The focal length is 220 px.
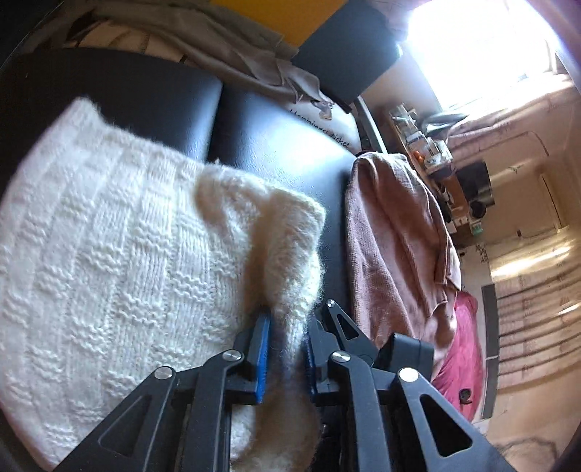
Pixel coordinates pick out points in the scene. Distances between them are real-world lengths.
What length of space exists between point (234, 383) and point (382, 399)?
0.055m

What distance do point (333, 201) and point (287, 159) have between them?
0.098m

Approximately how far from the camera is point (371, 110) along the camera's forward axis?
106.3 centimetres

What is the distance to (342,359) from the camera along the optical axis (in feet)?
0.248

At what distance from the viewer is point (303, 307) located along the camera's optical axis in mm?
108

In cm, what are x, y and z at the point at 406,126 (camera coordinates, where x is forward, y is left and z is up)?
(101.5, -70.2, 73.0)

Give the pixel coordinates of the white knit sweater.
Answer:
(109, 254)

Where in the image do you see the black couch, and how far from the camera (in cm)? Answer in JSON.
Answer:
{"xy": [276, 145], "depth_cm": 29.2}

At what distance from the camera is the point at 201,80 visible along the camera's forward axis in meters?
0.237

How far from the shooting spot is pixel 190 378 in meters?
0.066

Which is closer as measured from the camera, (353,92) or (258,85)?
(258,85)

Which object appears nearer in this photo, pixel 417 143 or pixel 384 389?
pixel 384 389

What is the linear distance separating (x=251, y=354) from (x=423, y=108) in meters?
1.630

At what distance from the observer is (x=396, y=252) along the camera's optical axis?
369mm

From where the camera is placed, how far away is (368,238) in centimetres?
34.0

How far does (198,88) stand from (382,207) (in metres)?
0.377

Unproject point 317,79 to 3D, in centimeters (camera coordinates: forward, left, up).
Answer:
(60.4, -10.8, 60.2)

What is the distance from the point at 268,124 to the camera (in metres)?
0.298

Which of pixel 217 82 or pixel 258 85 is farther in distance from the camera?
pixel 258 85
